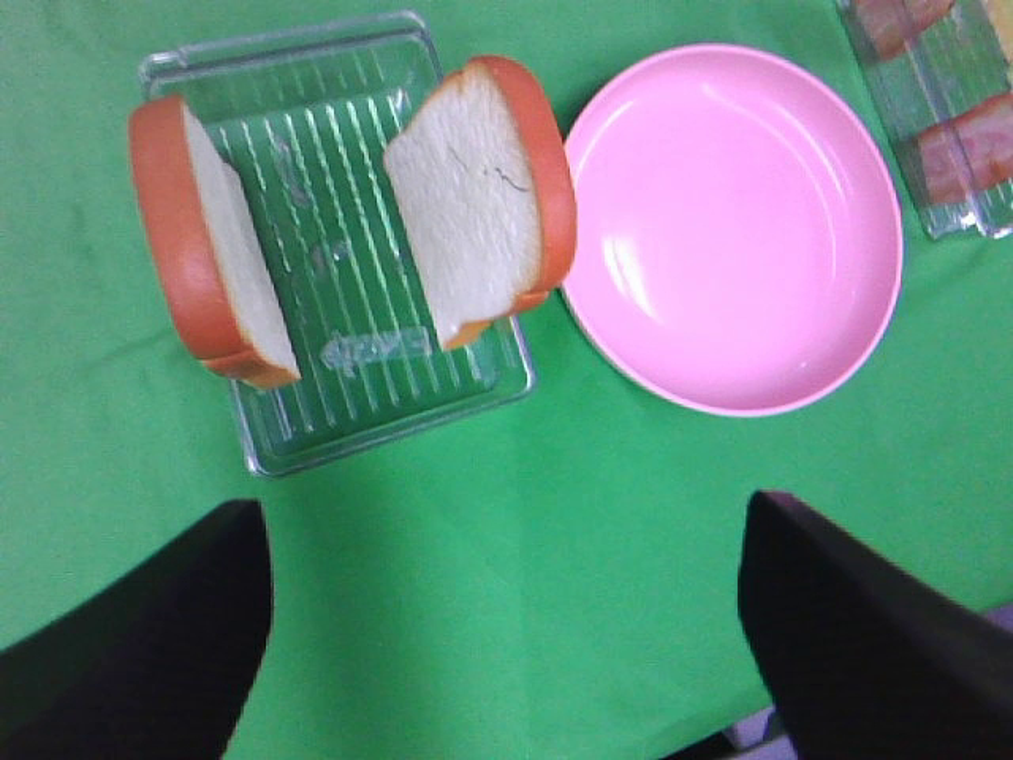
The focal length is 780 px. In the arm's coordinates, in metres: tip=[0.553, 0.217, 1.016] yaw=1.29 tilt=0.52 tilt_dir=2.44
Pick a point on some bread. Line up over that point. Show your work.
Bread: at (477, 167)
Going straight down, the gripper lands at: (364, 467)
Error right in the picture ≈ 0.034 m
Error up in the picture ≈ 0.125 m
Picture right, in the arm's axes = (cos(yaw), sin(yaw)) = (cos(1.29), sin(1.29)) = (0.277, 0.961)
Picture up, in the arm's axes = (-sin(yaw), cos(yaw)) = (-0.961, 0.277)
Move = error right · picture right + error up · picture up = 0.034 · (0.277, 0.961) + 0.125 · (-0.961, 0.277) = (-0.111, 0.067) m
Goal = tip + move = (0.553, 0.217) + (-0.111, 0.067) = (0.442, 0.284) m
Length of the move = √((-0.111)² + 0.067²) = 0.130 m
Lined up before the move (within 0.02 m)? 0.130 ≥ 0.02, so no
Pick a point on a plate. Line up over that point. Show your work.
Plate: at (733, 281)
Going straight down, the gripper lands at: (364, 467)
Error right in the picture ≈ 0.206 m
Error up in the picture ≈ 0.106 m
Picture right, in the arm's axes = (cos(yaw), sin(yaw)) = (cos(1.29), sin(1.29)) = (0.277, 0.961)
Picture up, in the arm's axes = (-sin(yaw), cos(yaw)) = (-0.961, 0.277)
Move = error right · picture right + error up · picture up = 0.206 · (0.277, 0.961) + 0.106 · (-0.961, 0.277) = (-0.045, 0.227) m
Goal = tip + move = (0.553, 0.217) + (-0.045, 0.227) = (0.508, 0.444) m
Length of the move = √((-0.045)² + 0.227²) = 0.231 m
Lined up before the move (within 0.02 m)? 0.231 ≥ 0.02, so no
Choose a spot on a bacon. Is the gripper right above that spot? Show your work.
Bacon: at (983, 130)
Going straight down, the gripper lands at: (364, 467)
Error right in the picture ≈ 0.322 m
Error up in the picture ≈ 0.185 m
Picture right, in the arm's axes = (cos(yaw), sin(yaw)) = (cos(1.29), sin(1.29)) = (0.277, 0.961)
Picture up, in the arm's axes = (-sin(yaw), cos(yaw)) = (-0.961, 0.277)
Move = error right · picture right + error up · picture up = 0.322 · (0.277, 0.961) + 0.185 · (-0.961, 0.277) = (-0.089, 0.361) m
Goal = tip + move = (0.553, 0.217) + (-0.089, 0.361) = (0.464, 0.578) m
Length of the move = √((-0.089)² + 0.361²) = 0.372 m
Lined up (within 0.02 m)? 0.372 ≥ 0.02, so no
